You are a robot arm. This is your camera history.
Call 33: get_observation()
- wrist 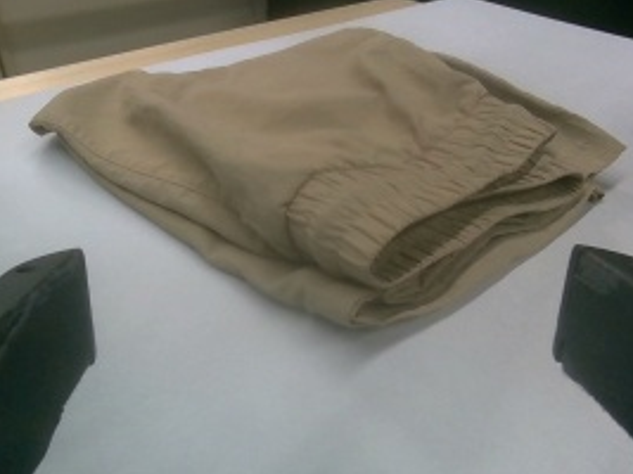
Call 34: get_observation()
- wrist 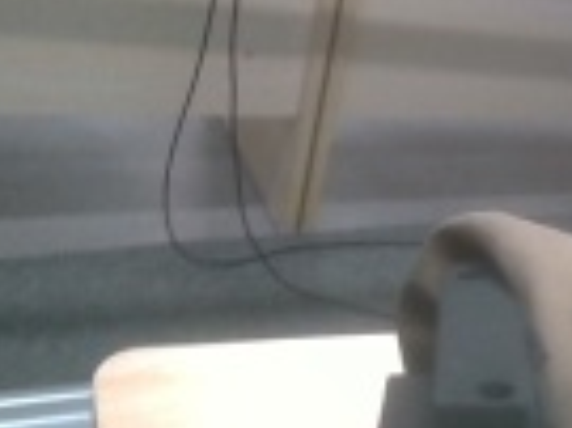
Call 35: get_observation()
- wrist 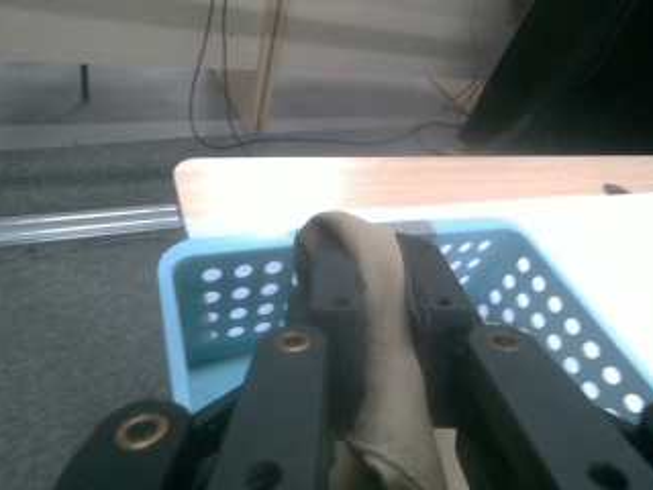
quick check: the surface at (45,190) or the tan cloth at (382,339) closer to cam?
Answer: tan cloth at (382,339)
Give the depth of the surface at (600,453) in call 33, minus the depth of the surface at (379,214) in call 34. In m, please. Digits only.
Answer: -1.58
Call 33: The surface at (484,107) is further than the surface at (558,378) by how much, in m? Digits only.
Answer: 0.11
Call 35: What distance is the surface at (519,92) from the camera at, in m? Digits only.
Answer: 1.49
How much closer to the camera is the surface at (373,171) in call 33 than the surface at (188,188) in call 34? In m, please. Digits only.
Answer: 1.48
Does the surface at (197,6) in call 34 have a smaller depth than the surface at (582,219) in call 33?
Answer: no
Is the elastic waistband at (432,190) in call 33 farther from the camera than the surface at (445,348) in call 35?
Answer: yes
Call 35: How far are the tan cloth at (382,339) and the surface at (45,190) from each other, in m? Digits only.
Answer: 1.28
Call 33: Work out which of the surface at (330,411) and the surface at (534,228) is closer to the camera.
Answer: surface at (330,411)
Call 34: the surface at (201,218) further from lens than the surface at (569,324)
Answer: yes
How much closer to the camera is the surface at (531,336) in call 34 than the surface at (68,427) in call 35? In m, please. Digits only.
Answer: 0.71
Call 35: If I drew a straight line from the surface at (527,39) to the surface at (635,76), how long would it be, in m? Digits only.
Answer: 0.34
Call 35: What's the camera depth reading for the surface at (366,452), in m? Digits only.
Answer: 0.07
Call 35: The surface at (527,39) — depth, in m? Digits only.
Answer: 1.37
